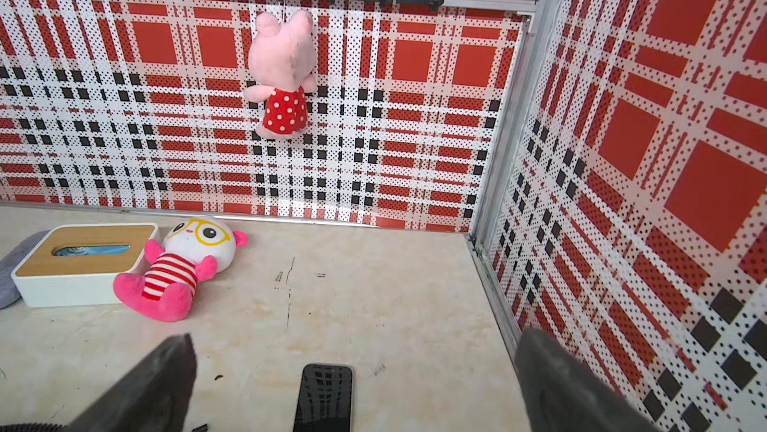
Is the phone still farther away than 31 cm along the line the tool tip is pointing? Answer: No.
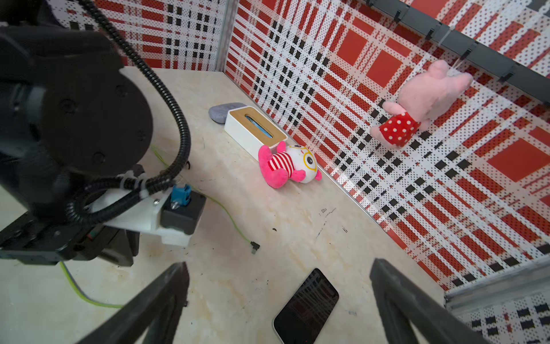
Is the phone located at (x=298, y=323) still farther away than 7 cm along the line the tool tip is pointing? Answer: Yes.
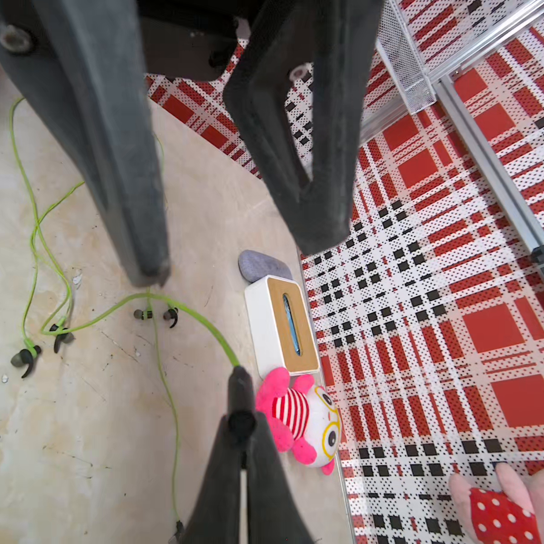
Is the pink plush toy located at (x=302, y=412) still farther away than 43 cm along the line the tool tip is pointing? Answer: No.
